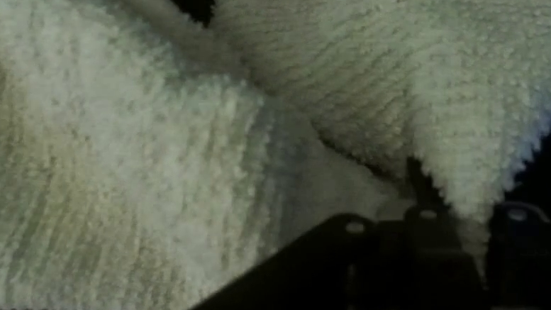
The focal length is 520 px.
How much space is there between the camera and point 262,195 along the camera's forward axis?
0.455 feet

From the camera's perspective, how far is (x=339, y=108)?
155 mm

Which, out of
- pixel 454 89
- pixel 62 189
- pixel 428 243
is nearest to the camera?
pixel 428 243

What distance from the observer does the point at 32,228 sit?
166 mm

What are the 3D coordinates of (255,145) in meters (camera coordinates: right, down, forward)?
(-0.005, -0.003, 0.139)

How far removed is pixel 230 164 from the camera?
0.139 metres

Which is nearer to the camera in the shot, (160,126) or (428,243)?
(428,243)

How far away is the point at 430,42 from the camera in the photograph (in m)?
0.140

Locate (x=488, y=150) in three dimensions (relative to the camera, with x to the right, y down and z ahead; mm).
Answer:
(54, -1, 127)

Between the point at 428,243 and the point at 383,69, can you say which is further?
the point at 383,69

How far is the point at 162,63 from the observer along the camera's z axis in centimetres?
15.0

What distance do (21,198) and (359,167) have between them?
10.1 centimetres

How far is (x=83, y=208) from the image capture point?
165mm

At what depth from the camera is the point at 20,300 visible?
0.162 metres

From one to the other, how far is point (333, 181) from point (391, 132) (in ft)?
0.074

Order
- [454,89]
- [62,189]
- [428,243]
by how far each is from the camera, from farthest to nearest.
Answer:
[62,189] → [454,89] → [428,243]

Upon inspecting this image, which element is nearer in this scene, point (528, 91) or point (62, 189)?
point (528, 91)

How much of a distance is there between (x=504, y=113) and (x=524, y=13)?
0.031 metres

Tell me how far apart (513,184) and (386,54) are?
5.1 cm

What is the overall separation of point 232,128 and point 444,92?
0.189ft

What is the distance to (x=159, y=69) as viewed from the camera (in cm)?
14.9

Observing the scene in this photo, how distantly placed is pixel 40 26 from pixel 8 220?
0.189 ft

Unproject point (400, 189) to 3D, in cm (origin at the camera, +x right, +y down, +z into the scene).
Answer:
(3.7, 1.1, 15.3)
